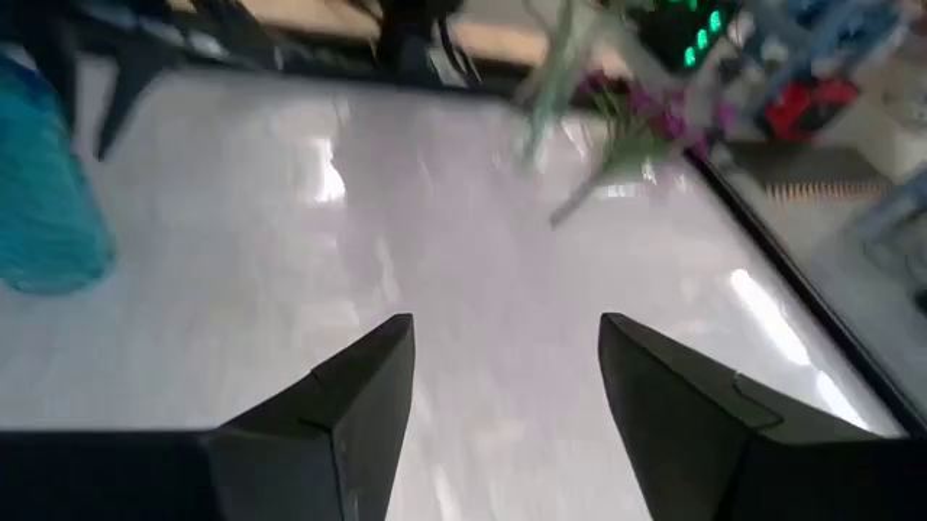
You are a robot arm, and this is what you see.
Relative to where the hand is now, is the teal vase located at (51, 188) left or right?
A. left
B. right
A.
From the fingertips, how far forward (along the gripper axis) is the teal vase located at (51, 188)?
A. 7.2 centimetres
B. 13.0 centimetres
B.
